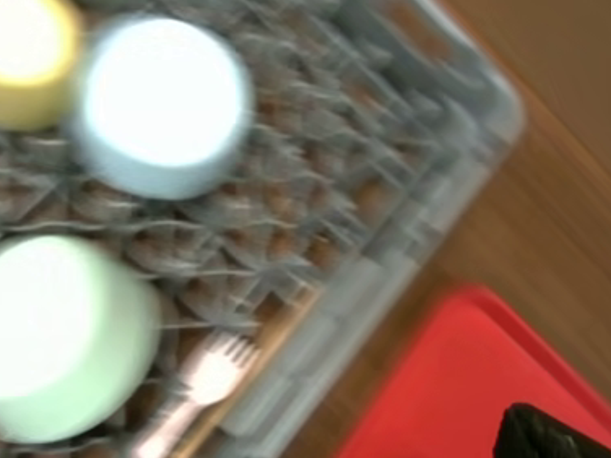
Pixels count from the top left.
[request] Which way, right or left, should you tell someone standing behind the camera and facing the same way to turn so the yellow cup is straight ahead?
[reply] Left.
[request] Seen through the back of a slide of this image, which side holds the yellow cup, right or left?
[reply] Right.
